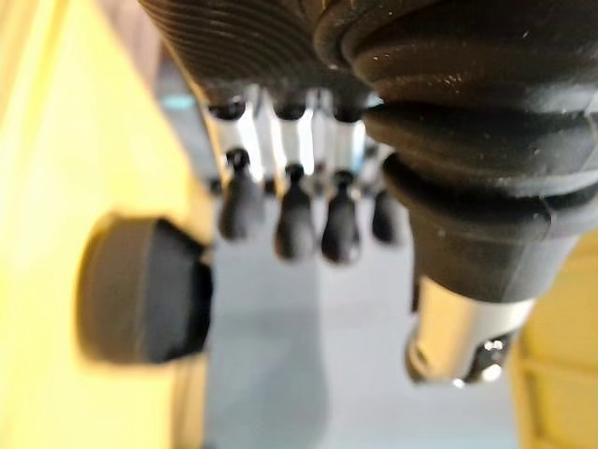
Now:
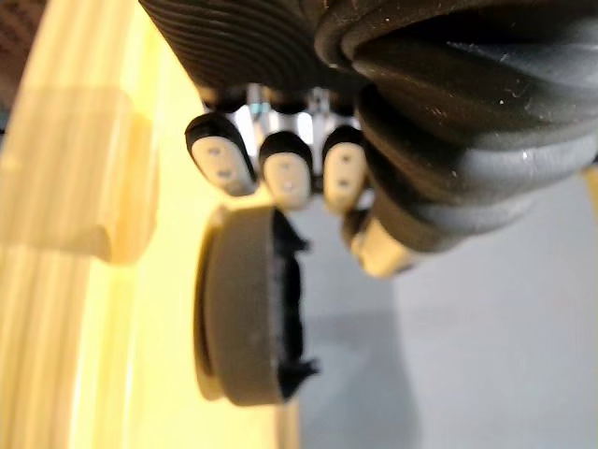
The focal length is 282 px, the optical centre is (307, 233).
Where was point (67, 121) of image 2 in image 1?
out of view
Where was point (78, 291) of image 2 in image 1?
out of view
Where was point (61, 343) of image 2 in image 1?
out of view
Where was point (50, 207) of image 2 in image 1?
out of view
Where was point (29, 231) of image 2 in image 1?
out of view
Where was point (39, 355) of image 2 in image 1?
out of view
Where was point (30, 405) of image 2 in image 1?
out of view
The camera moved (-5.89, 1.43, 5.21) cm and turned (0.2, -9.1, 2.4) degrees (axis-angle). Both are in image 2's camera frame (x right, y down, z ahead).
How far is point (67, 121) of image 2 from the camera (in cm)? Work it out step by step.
Same point in image 1: out of view, so can't triangulate
Depth ≈ 10.4 cm
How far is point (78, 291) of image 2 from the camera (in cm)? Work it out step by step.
Same point in image 1: out of view, so can't triangulate
Depth ≈ 8.9 cm
